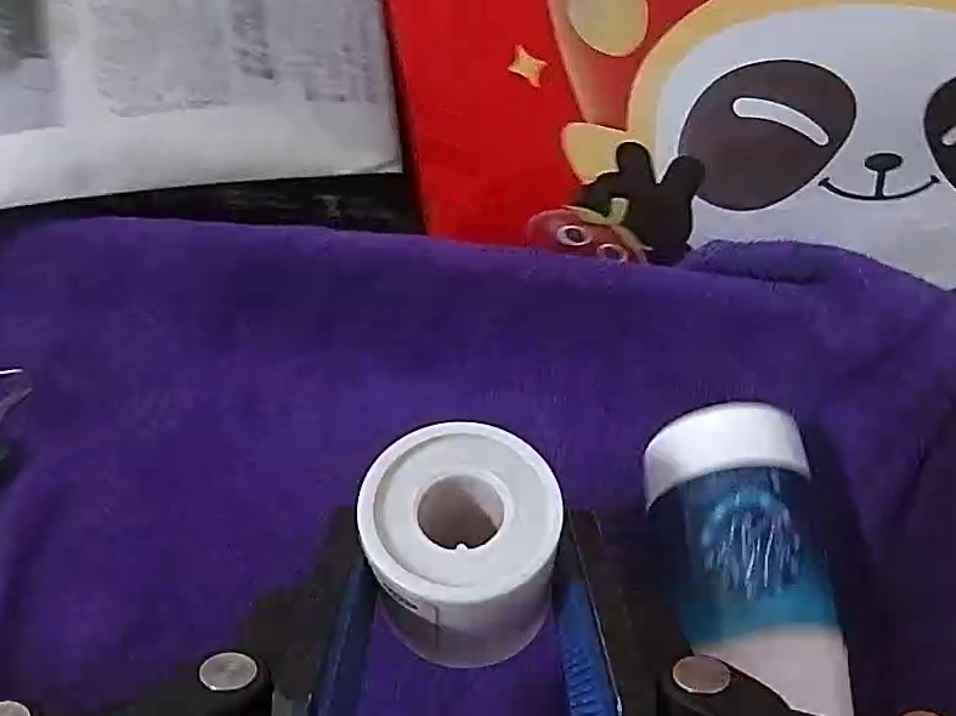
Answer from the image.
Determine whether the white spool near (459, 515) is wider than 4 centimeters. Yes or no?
No.
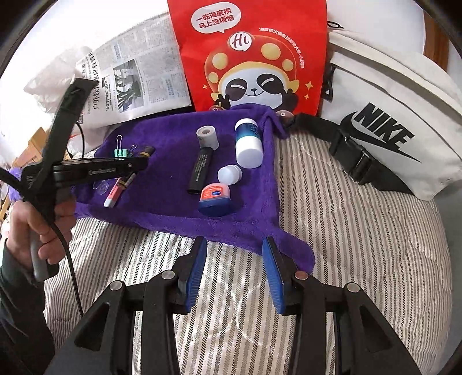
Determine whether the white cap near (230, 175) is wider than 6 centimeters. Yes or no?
No.
